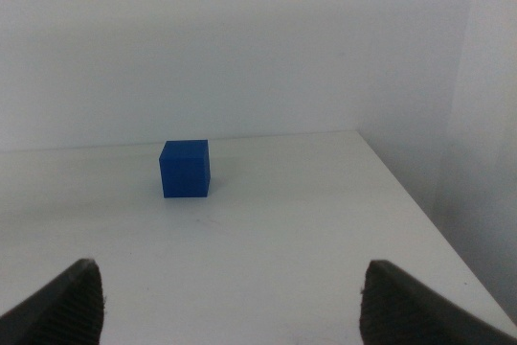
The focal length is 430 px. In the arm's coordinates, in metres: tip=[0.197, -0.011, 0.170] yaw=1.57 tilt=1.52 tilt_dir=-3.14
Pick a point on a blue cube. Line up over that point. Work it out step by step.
Blue cube: at (184, 157)
Spot straight below the gripper: below the image
Error right in the image ≈ -0.042 m
Error up in the image ≈ 0.341 m
Image right, in the arm's axes = (cos(yaw), sin(yaw)) = (cos(1.57), sin(1.57)) = (0.001, 1.000)
Image up, in the arm's axes = (-sin(yaw), cos(yaw)) = (-1.000, 0.001)
Move = error right × image right + error up × image up = -0.042 × (0.001, 1.000) + 0.341 × (-1.000, 0.001) = (-0.341, -0.042) m
Target = tip + move = (0.197, -0.011) + (-0.341, -0.042) = (-0.144, -0.053) m
Distance to move = √((-0.341)² + (-0.042)²) = 0.344 m
Lined up already (within 0.02 m)? 0.344 ≥ 0.02, so no
